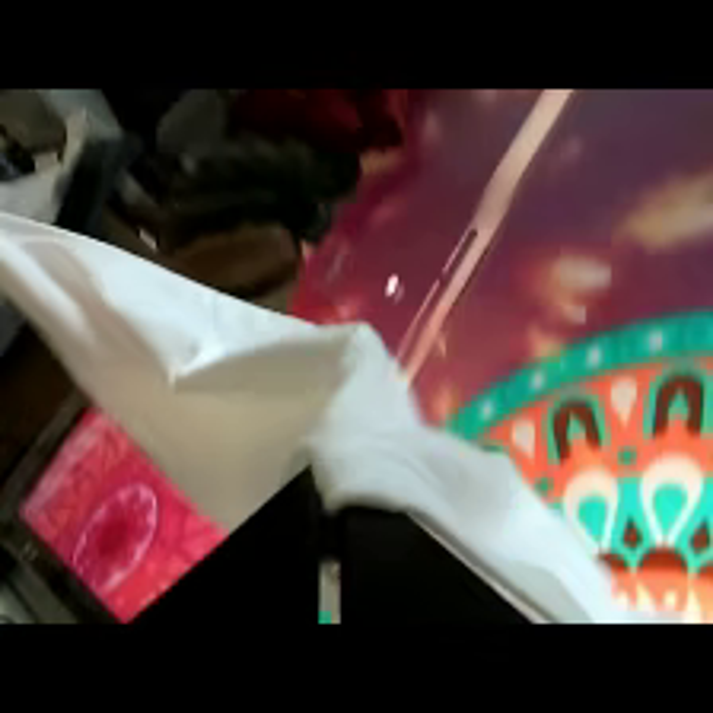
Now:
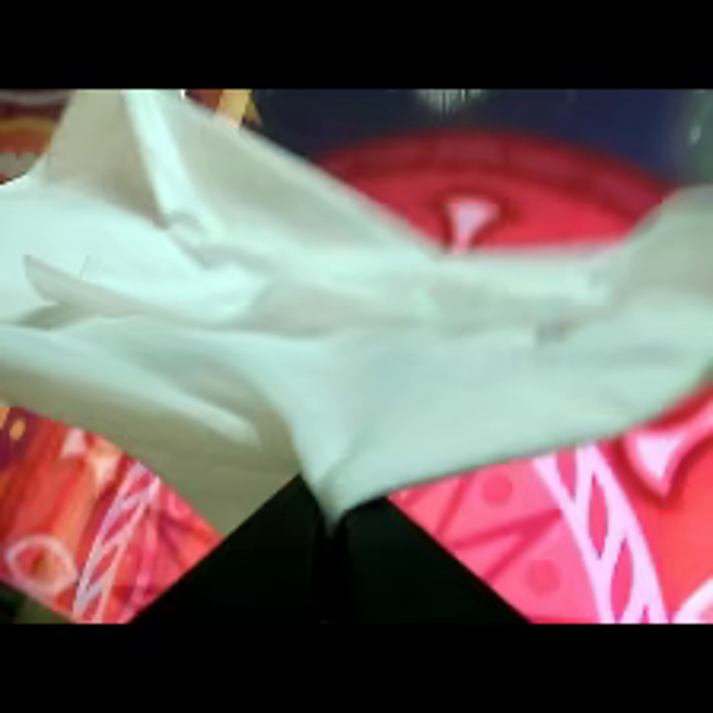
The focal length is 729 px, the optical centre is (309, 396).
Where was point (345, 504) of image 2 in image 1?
moved
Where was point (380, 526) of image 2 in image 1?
on the gripper
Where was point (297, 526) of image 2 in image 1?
on the gripper
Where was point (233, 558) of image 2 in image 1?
on the gripper
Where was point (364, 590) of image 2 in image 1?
on the gripper
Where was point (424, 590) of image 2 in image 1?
on the gripper
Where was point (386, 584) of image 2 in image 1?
on the gripper
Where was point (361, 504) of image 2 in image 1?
on the gripper
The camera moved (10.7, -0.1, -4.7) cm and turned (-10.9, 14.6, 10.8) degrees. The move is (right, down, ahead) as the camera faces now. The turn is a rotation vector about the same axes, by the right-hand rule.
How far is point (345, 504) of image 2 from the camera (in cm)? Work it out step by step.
In image 1: it moved, so can't triangulate
Depth by eye: about 14.2 cm
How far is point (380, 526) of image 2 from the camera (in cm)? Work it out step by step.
In image 1: it moves with the camera, so can't triangulate
Depth by eye: about 13.0 cm
